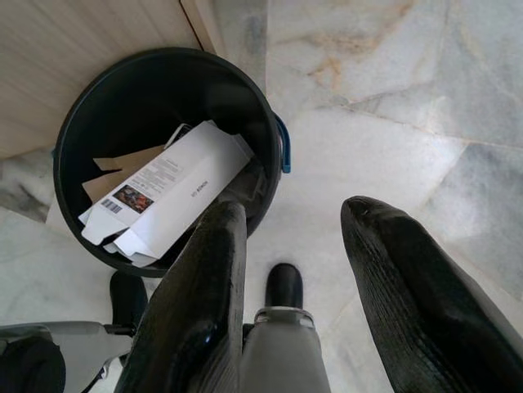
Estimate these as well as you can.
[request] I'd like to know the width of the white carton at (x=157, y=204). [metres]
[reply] 0.110 m
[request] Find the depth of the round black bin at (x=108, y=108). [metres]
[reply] 0.476 m
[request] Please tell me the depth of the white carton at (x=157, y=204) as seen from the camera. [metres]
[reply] 0.470 m
